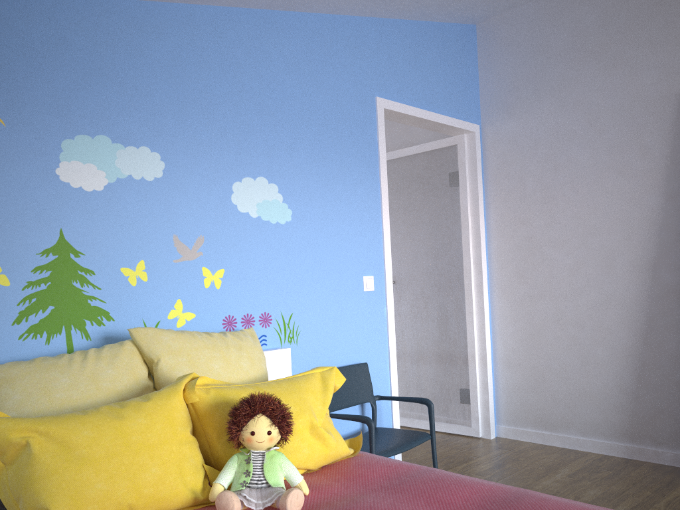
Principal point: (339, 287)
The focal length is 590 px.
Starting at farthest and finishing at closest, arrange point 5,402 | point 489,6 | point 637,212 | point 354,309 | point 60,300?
point 489,6, point 637,212, point 354,309, point 60,300, point 5,402

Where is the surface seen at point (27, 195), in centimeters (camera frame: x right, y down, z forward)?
(-108, -32, 203)

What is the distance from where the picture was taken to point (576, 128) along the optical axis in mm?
3557

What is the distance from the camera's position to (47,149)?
81.9 inches

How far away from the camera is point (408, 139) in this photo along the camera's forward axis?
177 inches

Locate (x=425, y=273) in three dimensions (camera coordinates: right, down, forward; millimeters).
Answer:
(622, -97, 4251)

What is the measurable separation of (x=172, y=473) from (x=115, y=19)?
5.66 ft

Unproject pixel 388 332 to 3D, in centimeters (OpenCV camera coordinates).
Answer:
(27, 25, 328)

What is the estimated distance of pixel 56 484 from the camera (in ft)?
4.73

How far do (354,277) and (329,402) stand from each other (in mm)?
1164

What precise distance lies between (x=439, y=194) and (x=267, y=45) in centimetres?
180

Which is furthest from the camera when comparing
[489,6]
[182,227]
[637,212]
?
[489,6]

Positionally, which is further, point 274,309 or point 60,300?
point 274,309

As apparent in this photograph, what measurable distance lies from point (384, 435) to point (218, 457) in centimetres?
126

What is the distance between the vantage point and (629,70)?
333 cm

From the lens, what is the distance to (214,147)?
2.55 metres

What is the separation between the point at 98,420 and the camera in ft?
5.16

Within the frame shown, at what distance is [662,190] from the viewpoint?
323 cm

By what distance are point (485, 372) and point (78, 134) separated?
289 centimetres

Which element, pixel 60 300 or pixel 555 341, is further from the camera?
pixel 555 341

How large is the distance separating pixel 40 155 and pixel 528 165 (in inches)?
113

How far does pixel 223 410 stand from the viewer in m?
1.81

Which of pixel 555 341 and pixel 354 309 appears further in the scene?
pixel 555 341
